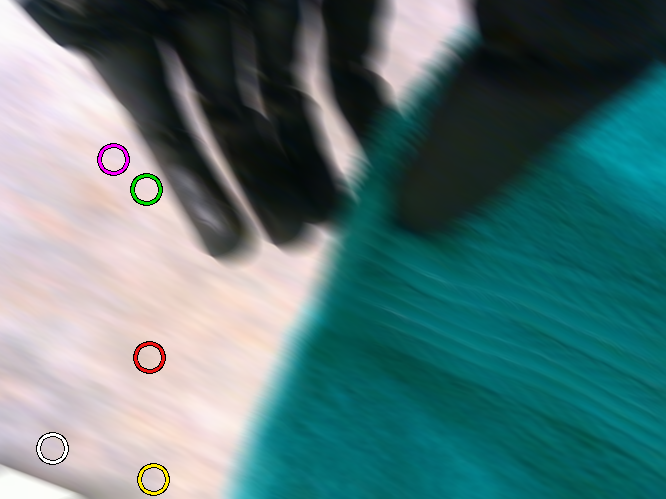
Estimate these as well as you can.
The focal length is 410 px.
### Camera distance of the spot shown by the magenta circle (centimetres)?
49.6 cm

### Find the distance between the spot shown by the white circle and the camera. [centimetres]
49.0 cm

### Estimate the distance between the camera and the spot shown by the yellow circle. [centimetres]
52.5 cm

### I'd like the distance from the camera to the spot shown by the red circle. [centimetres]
51.7 cm

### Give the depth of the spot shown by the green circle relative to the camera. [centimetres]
50.8 cm

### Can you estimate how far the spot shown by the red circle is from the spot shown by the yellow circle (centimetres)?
16.2 cm

